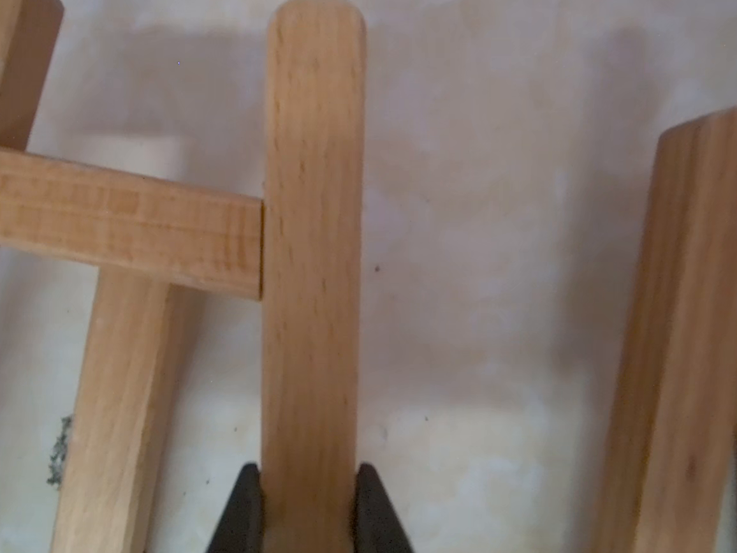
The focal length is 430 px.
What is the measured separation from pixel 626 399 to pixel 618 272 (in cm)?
3.9

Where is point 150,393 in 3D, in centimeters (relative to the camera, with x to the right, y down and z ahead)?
(-5.5, 2.7, 10.0)

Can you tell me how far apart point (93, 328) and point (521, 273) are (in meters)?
0.122

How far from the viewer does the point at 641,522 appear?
11.3 centimetres

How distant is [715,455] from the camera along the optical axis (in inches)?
4.48

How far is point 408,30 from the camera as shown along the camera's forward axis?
0.137 metres

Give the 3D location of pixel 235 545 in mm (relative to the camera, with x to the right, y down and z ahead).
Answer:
(-23, 42, 71)

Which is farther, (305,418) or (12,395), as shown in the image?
(12,395)

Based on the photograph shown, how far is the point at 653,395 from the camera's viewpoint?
0.373 ft

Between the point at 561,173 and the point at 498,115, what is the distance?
2.5cm

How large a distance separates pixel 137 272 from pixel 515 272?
4.23 inches

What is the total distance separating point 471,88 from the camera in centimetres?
13.9

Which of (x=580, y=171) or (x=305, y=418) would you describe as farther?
(x=580, y=171)

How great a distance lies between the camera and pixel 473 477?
137 mm

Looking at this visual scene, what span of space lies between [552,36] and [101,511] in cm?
18.2

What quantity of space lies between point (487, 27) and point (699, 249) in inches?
3.22

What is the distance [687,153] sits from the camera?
115mm

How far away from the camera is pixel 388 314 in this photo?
134mm

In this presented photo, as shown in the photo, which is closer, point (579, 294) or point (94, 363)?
point (94, 363)

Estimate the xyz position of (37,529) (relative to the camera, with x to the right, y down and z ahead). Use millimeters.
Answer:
(-100, 72, 117)

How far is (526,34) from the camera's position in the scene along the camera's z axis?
14.2cm
